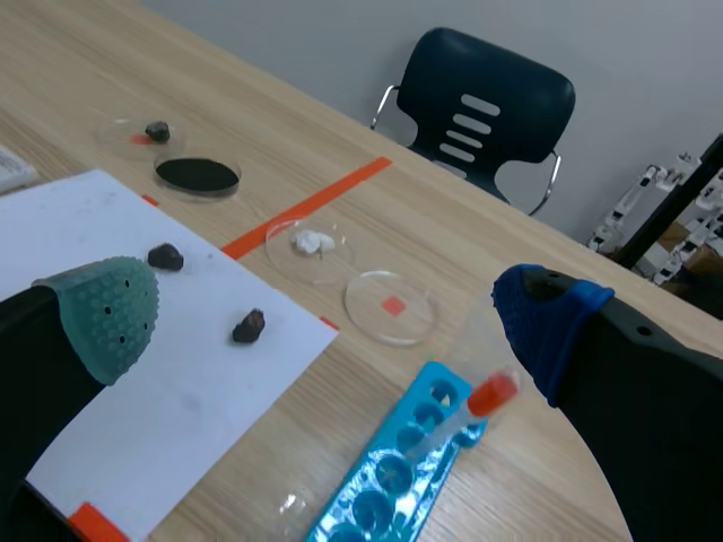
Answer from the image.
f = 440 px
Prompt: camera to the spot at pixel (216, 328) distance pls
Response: 34.2 centimeters

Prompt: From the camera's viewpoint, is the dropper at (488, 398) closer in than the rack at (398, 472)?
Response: Yes

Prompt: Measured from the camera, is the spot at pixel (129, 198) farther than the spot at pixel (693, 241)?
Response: No

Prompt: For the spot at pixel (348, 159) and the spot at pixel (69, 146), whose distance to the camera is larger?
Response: The spot at pixel (348, 159)

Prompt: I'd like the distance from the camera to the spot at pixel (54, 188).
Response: 39.8 centimeters

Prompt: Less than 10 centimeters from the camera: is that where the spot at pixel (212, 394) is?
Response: No

